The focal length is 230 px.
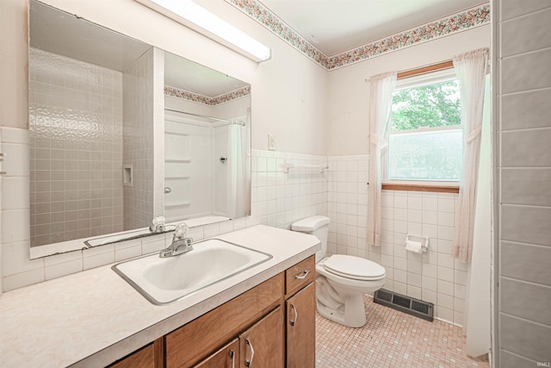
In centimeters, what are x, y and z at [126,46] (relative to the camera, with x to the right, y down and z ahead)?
(-68, -63, 105)

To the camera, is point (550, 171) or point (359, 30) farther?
point (359, 30)

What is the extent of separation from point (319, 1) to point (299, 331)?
214 centimetres

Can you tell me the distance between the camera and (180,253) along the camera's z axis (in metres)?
1.10

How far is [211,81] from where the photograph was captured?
140 centimetres

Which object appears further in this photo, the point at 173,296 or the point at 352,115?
the point at 352,115

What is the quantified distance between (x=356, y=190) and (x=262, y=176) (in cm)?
111

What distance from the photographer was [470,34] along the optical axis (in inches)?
69.0

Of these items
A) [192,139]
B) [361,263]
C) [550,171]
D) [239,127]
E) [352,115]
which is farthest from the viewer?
[352,115]

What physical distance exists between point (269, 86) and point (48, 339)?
1747 millimetres

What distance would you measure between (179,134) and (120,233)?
1.88 ft

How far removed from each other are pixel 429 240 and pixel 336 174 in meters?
1.02

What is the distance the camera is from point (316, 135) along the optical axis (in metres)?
2.35

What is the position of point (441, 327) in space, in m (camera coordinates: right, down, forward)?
(1.31, 1.14, 1.82)

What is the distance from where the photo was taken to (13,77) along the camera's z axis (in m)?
0.79

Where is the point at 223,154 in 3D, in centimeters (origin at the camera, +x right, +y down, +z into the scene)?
(-33, -19, 147)

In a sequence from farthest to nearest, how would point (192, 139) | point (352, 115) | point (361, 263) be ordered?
point (352, 115) → point (361, 263) → point (192, 139)

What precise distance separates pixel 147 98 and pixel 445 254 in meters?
2.40

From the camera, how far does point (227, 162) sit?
1.50 m

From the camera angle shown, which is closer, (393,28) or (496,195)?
(496,195)

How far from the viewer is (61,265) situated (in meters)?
0.87

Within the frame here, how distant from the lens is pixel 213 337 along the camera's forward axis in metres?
0.75

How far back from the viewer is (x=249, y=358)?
869 mm
